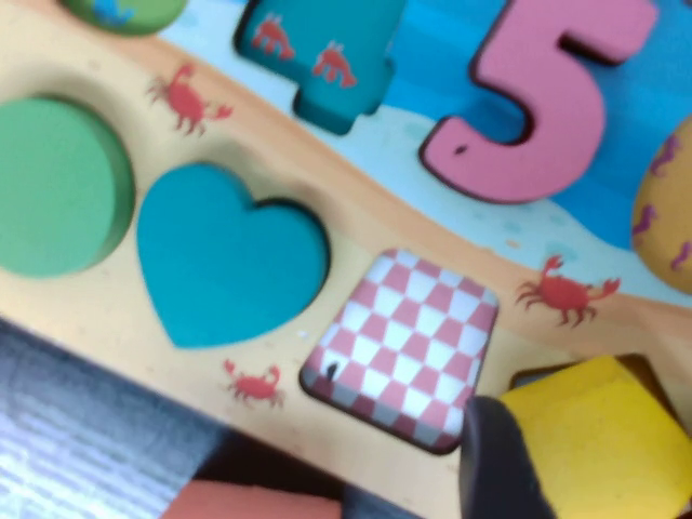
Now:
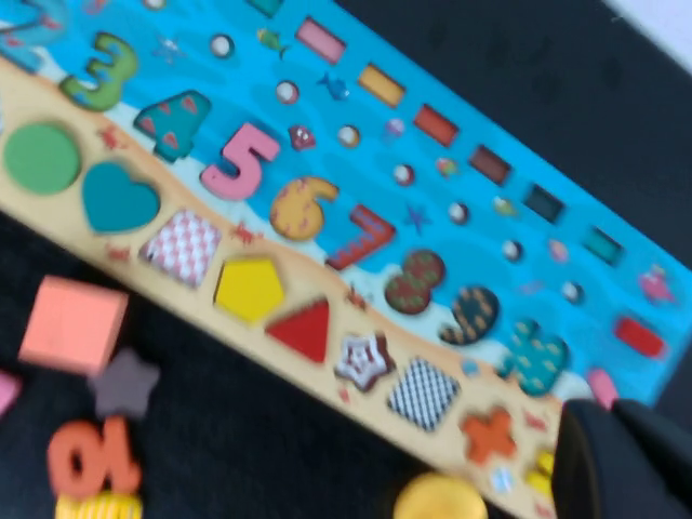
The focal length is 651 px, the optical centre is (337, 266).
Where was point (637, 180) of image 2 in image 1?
out of view
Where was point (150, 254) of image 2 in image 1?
[327, 375]
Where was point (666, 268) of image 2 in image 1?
out of view
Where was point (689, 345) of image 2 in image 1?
out of view
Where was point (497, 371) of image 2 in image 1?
out of view
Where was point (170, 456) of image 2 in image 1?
out of view
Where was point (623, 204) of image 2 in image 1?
out of view
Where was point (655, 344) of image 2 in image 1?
out of view
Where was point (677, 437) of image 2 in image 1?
on the gripper
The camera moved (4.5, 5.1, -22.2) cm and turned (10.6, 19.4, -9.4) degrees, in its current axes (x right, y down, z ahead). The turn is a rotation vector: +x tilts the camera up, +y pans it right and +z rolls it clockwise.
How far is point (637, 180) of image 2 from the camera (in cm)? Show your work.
Match in image 1: out of view, so can't triangulate
Depth by eye ≈ 40.8 cm
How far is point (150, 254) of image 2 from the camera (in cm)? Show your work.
Match in image 1: (327, 375)
Lens distortion: small
Without the rotation = (327, 375) rotated by (-10.6, -19.4, 9.4) degrees = (59, 495)
Disparity in y = 495 - 254 = 241 px
Pixels from centre = 495 - 266 = 229 px
Depth = (focal length * move down - pixels from centre * move ahead) / disparity = (651 * 5.1 - 229 * (-22.2)) / 241 = (3320.1 - (-5083.8)) / 241 = 8403.9 / 241 = 34.9 cm
